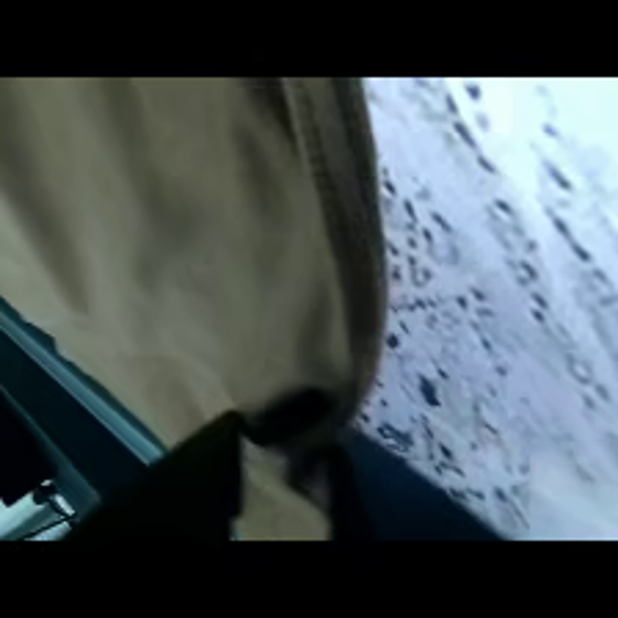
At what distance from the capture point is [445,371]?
7.92 inches

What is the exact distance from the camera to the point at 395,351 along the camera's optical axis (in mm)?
215

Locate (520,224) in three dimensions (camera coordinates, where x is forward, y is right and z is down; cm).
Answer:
(15.6, 6.2, -2.9)

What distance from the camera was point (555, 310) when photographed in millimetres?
160

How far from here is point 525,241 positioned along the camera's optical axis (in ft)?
0.52

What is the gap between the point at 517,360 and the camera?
6.98 inches

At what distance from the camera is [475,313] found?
0.18 meters

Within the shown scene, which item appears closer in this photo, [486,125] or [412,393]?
[486,125]

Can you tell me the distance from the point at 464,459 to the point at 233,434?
0.343ft

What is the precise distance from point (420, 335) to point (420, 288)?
0.02 meters

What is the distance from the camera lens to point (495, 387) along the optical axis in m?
0.19

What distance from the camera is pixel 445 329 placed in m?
0.19

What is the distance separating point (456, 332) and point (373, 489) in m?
0.09

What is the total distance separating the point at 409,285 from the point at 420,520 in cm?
10.2

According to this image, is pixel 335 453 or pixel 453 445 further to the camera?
pixel 453 445

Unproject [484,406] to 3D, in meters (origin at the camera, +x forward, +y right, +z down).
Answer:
(0.196, 0.067, 0.020)

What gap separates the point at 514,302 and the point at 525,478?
0.06m

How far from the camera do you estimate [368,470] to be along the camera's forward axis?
0.13 metres

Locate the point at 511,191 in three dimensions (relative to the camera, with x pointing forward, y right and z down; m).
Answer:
(0.153, 0.059, -0.037)
